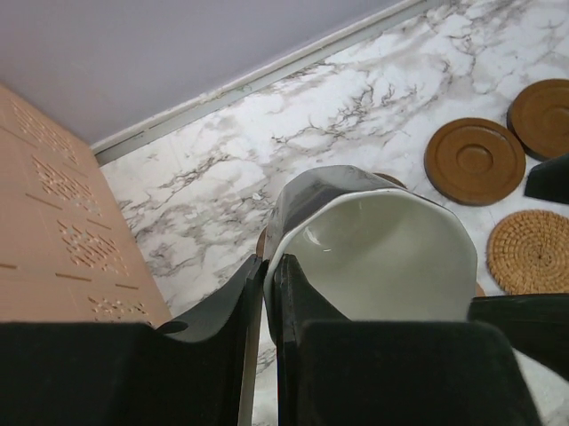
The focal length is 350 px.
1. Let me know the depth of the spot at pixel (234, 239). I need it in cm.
42.6 cm
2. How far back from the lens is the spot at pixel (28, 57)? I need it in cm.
35.2 cm
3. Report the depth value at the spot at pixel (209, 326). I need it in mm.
74 mm
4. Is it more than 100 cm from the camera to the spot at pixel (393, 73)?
No
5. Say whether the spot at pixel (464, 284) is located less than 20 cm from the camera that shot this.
Yes
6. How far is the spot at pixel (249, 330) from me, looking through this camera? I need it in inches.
2.8 in
